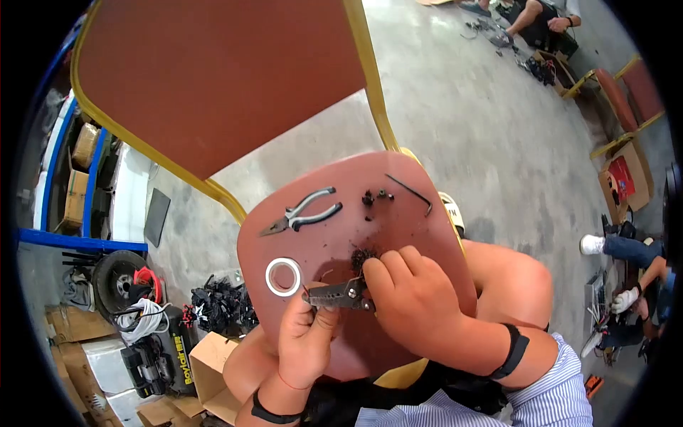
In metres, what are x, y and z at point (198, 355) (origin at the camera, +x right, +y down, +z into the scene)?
(-0.538, 0.501, 0.529)

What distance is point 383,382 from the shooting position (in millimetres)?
469

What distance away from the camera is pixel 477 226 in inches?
28.60

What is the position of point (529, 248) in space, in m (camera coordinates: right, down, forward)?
(0.771, 0.134, 0.675)

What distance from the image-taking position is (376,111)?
0.381 m

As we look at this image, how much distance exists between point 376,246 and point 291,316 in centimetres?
17.9

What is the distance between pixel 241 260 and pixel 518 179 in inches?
39.78

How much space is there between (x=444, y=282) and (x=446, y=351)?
0.250 feet

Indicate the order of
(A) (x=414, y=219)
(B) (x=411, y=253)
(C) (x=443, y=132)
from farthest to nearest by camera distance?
(C) (x=443, y=132)
(A) (x=414, y=219)
(B) (x=411, y=253)

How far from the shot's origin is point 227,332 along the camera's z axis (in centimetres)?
78.2

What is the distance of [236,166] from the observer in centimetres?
91.7

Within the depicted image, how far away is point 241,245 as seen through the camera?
15.20 inches

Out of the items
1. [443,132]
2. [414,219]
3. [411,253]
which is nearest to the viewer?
[411,253]

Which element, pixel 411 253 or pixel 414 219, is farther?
pixel 414 219

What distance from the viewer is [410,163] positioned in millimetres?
364

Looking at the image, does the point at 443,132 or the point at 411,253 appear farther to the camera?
the point at 443,132

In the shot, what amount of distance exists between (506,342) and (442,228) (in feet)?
0.670

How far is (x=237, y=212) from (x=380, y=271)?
36.8 cm

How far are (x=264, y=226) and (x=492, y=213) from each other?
79.4 centimetres

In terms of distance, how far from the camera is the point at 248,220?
1.292 ft

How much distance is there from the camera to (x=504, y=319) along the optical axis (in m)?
0.230

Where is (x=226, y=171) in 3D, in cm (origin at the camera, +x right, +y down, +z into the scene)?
(-57.7, -21.9, 91.8)
